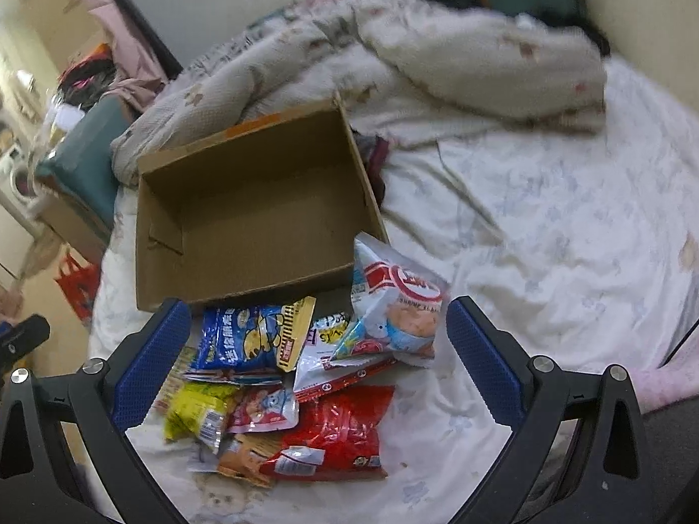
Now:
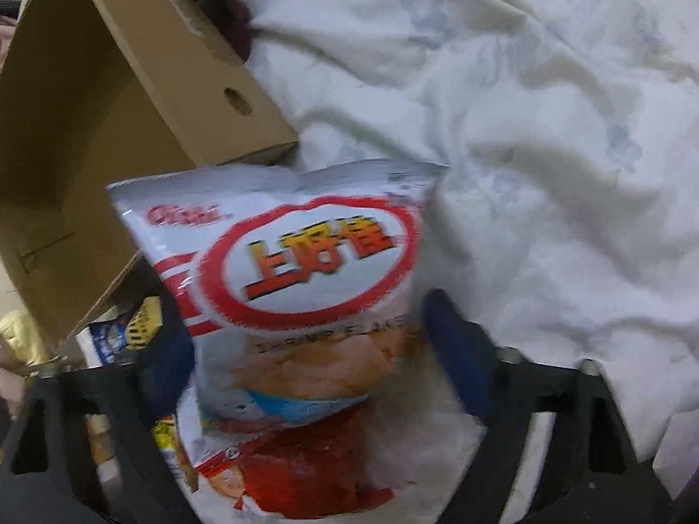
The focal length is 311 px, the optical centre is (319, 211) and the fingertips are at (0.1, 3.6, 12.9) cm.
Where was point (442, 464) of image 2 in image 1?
[430, 445]
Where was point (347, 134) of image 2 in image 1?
[421, 269]
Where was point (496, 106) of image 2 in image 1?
[482, 271]
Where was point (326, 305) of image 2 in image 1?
[422, 295]
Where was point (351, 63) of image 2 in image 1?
[428, 244]
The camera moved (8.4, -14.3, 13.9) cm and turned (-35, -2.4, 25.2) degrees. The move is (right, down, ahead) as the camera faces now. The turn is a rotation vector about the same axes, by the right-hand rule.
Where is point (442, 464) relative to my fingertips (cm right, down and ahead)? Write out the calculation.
Same point in image 1: (430, 445)
Lens distortion: too large to triangulate
Depth ≈ 11.9 cm
Right of the camera ≈ 6.9 cm
Down from the camera ≈ 14.1 cm
Offset = (right, down, depth) - fingertips = (6.9, 14.1, 11.9) - (0.1, 3.6, 12.9) = (6.8, 10.5, -1.0) cm
Between the fingers? no
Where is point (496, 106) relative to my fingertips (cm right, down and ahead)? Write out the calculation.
Same point in image 1: (482, 271)
Lens distortion: too large to triangulate
Depth ≈ 10.9 cm
Right of the camera ≈ 7.4 cm
Down from the camera ≈ -4.4 cm
Offset = (right, down, depth) - fingertips = (7.4, -4.4, 10.9) - (0.1, 3.6, 12.9) = (7.3, -8.0, -2.0) cm
Between the fingers? no
